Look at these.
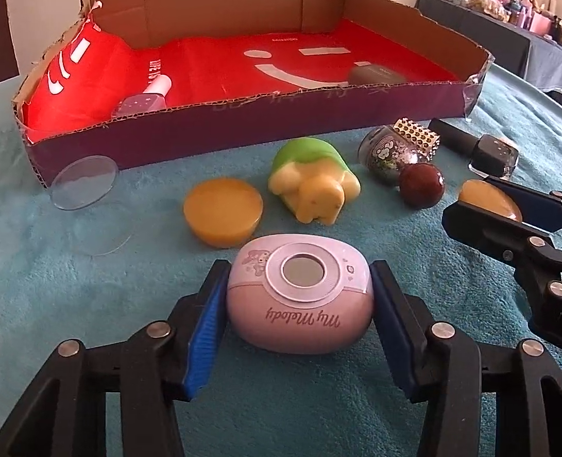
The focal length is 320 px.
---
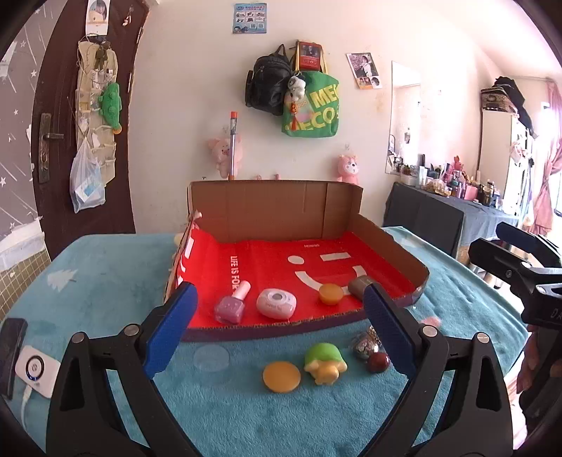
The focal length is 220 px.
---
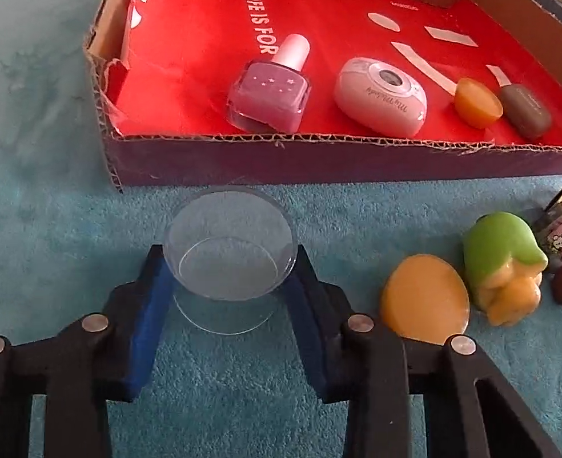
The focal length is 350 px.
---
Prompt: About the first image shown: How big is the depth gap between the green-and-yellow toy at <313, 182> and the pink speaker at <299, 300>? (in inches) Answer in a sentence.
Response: The gap is 2in.

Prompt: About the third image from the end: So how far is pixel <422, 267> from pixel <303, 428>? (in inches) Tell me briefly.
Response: Looks like 4in.

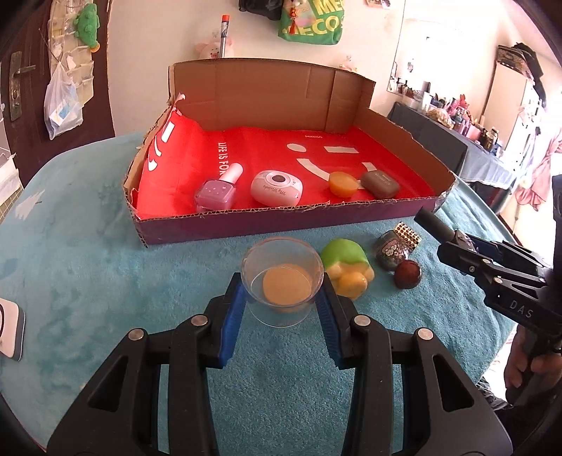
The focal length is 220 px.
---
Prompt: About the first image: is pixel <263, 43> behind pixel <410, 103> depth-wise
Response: yes

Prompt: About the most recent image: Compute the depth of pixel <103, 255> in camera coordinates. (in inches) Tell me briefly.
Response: 6in or so.

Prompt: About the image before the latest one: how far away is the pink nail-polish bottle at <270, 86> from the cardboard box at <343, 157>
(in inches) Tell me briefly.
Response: Just about 2in.

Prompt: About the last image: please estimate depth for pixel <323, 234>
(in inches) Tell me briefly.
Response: Somewhere near 8in.

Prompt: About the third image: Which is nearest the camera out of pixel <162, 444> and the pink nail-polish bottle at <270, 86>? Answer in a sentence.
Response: It's pixel <162, 444>.

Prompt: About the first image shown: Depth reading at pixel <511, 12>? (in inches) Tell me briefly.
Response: Looks like 39in.

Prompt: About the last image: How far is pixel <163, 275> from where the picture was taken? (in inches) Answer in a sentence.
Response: The camera is 6in from pixel <163, 275>.

